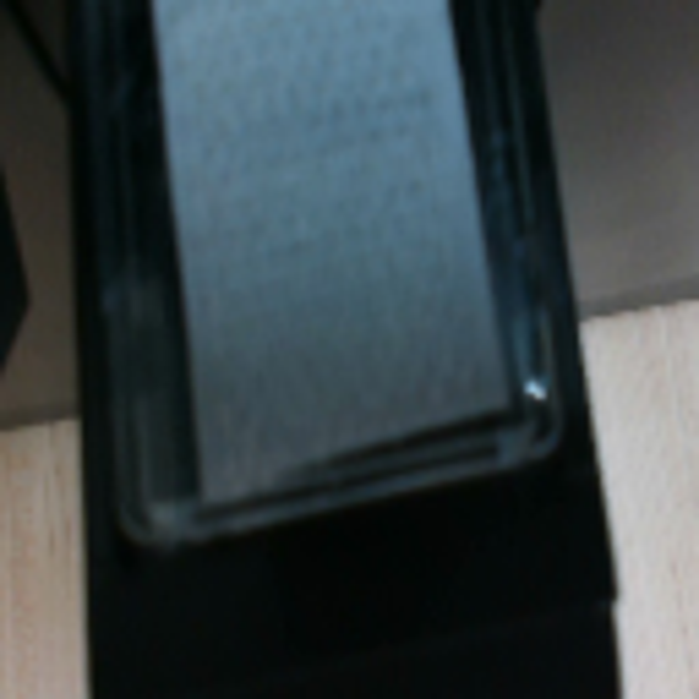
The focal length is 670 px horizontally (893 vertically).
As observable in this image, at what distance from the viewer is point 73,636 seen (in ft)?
0.609

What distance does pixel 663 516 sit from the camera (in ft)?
0.637

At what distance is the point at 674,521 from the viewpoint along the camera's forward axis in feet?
0.636

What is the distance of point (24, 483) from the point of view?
0.189 metres

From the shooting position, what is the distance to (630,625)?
0.624ft

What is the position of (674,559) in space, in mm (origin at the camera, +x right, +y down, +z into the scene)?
(92, 45, 192)

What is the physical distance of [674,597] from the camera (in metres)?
0.191

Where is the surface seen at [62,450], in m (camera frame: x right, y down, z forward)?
(-0.081, 0.022, 0.191)

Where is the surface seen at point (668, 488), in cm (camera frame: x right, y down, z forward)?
(9.1, 3.0, 19.5)

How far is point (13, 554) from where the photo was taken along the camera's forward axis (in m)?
0.187

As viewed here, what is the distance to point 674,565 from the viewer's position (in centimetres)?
19.2

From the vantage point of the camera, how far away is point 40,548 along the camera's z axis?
0.616 ft
